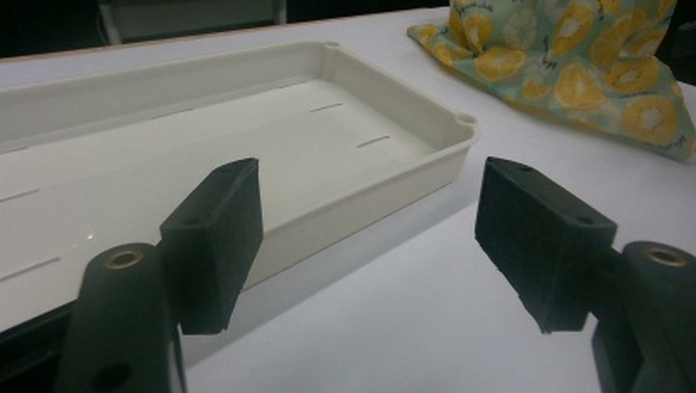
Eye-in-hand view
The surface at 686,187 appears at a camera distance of 0.301 m.
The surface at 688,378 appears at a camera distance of 0.046 m.
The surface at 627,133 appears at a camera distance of 0.326 m.
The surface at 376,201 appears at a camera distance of 0.219 m.
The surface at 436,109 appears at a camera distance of 0.282 m.
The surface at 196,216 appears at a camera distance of 0.078 m.
